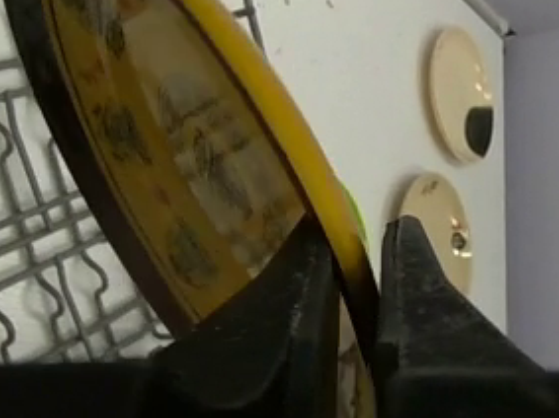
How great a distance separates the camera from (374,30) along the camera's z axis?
69.2cm

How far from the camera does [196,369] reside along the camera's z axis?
7.7 cm

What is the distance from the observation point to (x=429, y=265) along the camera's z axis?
10.9cm

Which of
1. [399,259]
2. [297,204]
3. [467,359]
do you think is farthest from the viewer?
[297,204]

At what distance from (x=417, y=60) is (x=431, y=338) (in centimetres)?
70.2

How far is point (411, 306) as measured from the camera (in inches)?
3.67

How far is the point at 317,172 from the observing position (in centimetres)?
13.2

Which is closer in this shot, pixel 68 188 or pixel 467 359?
pixel 467 359

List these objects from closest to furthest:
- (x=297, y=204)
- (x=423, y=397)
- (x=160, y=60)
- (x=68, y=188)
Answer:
(x=423, y=397)
(x=297, y=204)
(x=160, y=60)
(x=68, y=188)

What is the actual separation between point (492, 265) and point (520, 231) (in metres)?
0.11

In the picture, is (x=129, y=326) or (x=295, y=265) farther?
(x=129, y=326)

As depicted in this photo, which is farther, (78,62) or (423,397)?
(78,62)

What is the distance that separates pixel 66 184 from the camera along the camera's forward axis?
1.367ft

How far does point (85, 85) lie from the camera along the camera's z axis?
0.759 feet

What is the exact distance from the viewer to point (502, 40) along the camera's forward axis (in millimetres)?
977

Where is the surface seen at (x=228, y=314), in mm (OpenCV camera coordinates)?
(-6, 12, 95)

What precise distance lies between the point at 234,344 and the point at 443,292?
2.9cm

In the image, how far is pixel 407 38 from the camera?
743 millimetres

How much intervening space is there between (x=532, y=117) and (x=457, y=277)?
1.028ft

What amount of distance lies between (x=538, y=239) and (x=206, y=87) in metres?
0.82

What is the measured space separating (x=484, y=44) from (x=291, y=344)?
0.90 metres

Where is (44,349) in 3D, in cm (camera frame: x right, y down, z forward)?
(-11.2, 6.7, 40.1)

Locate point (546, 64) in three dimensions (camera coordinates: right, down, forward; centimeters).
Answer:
(35.2, -19.1, 97.5)
